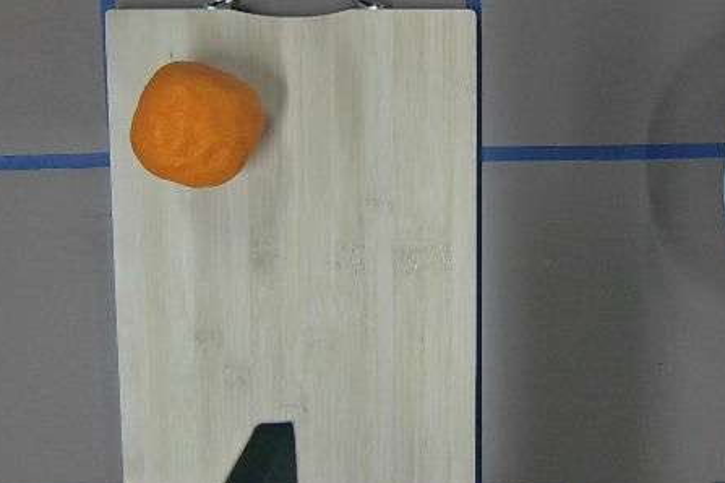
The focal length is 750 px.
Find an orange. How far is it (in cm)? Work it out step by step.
Pixel: (195, 123)
Edges: (138, 102), (255, 151)
Apparent size = √((255 - 138)² + (151 - 102)²) = 127 px
Physical size ≈ 7.0 cm
Depth = focal length × physical size / apparent size = 750 × 7.0 / 127 = 41.3 cm
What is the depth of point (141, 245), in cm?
50.8
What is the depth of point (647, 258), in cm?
51.1
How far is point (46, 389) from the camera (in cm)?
52.7
